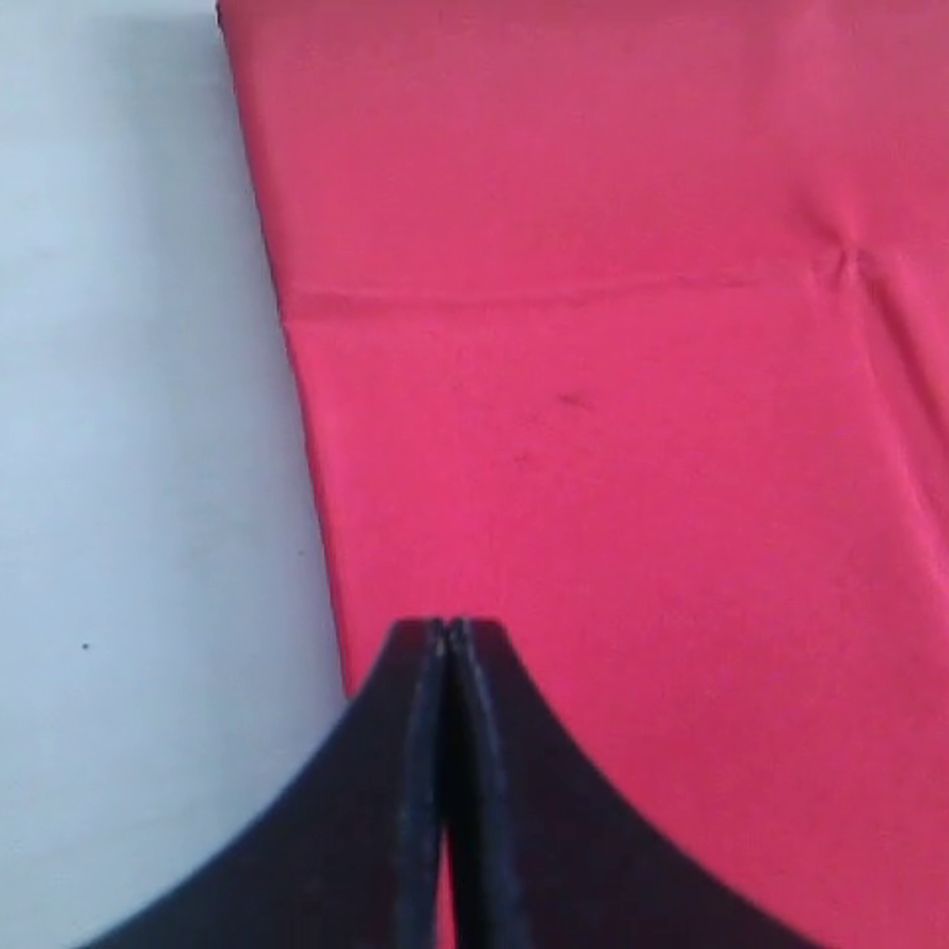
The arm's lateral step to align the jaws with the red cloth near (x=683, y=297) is 8.2 cm to the right.
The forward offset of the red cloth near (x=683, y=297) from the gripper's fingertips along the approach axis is 23.5 cm.
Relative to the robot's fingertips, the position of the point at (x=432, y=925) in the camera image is lower.
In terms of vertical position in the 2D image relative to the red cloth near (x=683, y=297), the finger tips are further down.
